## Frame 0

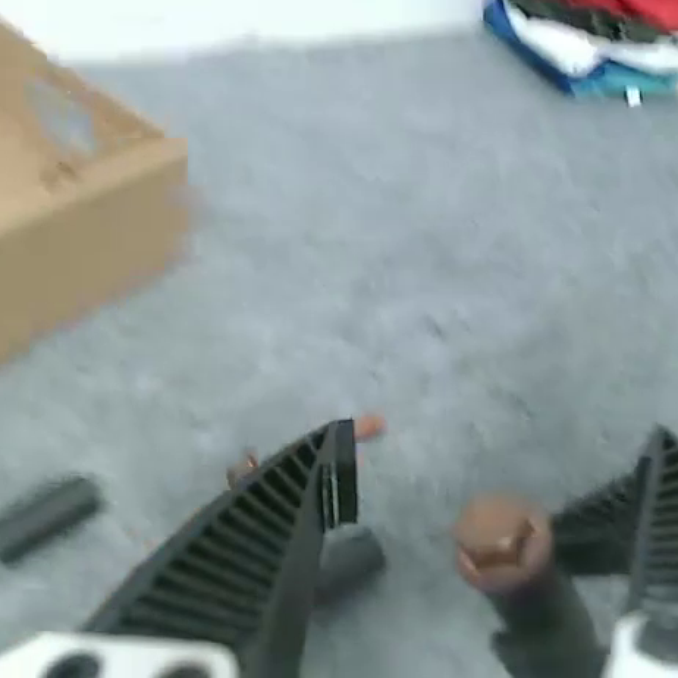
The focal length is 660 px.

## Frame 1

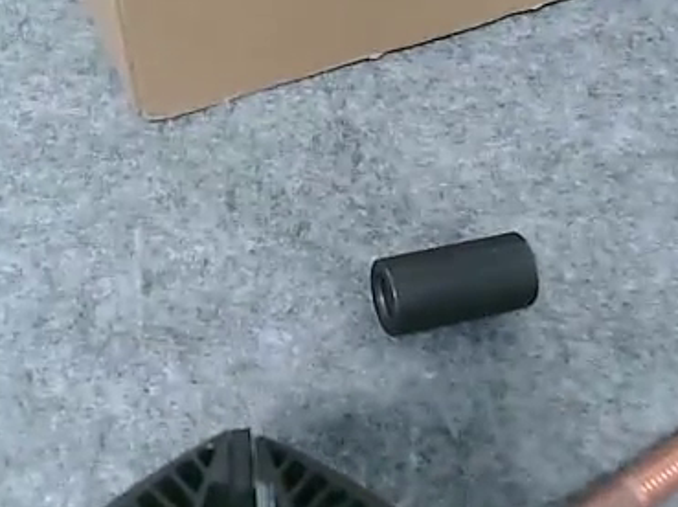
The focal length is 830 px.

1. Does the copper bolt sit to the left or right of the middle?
right
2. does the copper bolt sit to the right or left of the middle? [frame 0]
right
